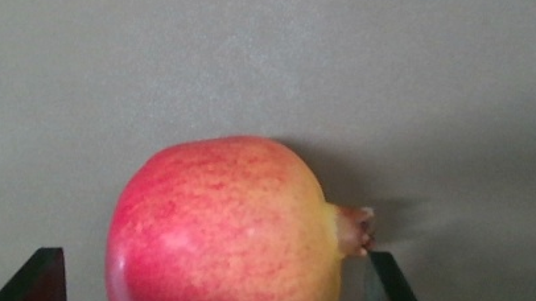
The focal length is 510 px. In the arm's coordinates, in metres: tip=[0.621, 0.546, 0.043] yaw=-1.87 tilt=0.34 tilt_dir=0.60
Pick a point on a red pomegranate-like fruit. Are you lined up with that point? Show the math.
Red pomegranate-like fruit: at (222, 252)
Going straight down, the gripper lands at: (219, 263)
Offset right in the image ≈ 0.010 m
Offset up in the image ≈ 0.009 m
Image right, in the arm's axes = (cos(yaw), sin(yaw)) = (cos(-1.87), sin(-1.87)) = (-0.295, -0.956)
Image up, in the arm's axes = (-sin(yaw), cos(yaw)) = (0.956, -0.295)
Move = offset right × image right + offset up × image up = 0.010 × (-0.295, -0.956) + 0.009 × (0.956, -0.295) = (0.006, -0.012) m
Target = tip + move = (0.621, 0.546) + (0.006, -0.012) = (0.627, 0.534) m
Distance to move = √(0.006² + (-0.012)²) = 0.013 m
Lined up (within 0.02 m)? 0.013 < 0.02, so yes
